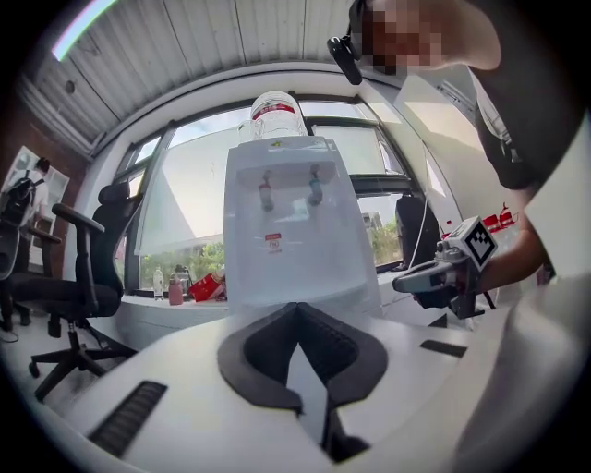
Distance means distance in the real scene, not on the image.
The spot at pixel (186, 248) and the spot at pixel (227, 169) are 90.1 centimeters apart.
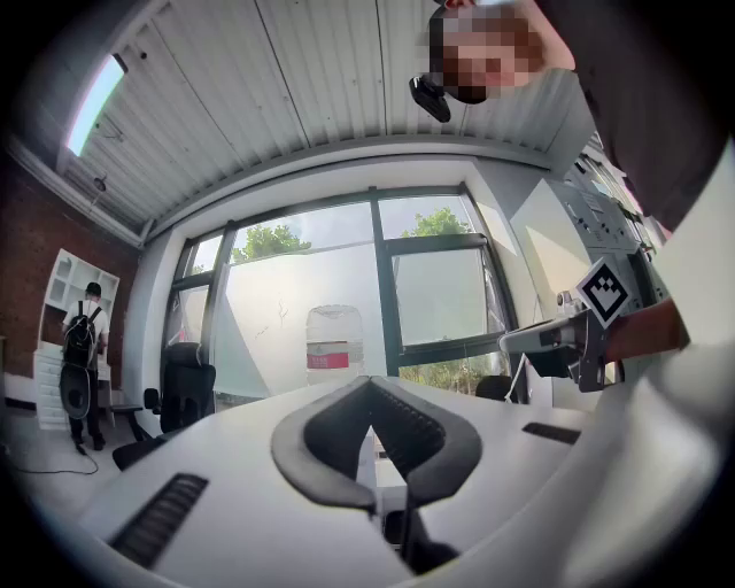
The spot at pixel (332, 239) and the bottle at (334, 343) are 110.7 centimeters apart.
